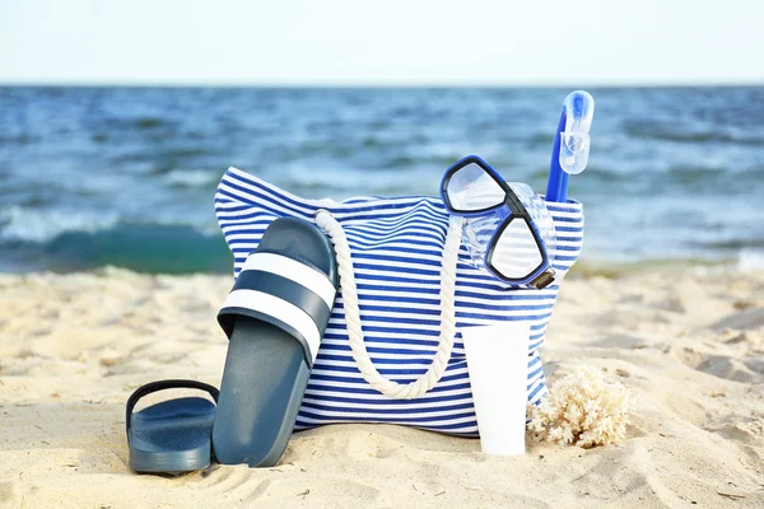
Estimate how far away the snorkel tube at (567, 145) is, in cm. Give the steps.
Endpoints: (581, 90), (562, 202)
Physical size ≈ 32.7 cm
Size in pixels = sqrt((581 - 562)^2 + (202 - 90)^2) = 114 px
Focal length ≈ 820 px
Depth = focal length * physical size / size in pixels = 820 * 32.7 / 114 = 235.2 cm
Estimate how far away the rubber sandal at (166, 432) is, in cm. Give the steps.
Endpoints: (172, 379), (172, 474)
Physical size ≈ 27.6 cm
Size in pixels = 474 - 379 = 95 px
Depth = focal length * physical size / size in pixels = 820 * 27.6 / 95 = 238.2 cm
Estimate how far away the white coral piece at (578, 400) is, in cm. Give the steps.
Endpoints: (529, 406), (630, 406)
Physical size ≈ 29.5 cm
Size in pixels = 630 - 529 = 101 px
Depth = focal length * physical size / size in pixels = 820 * 29.5 / 101 = 239.5 cm
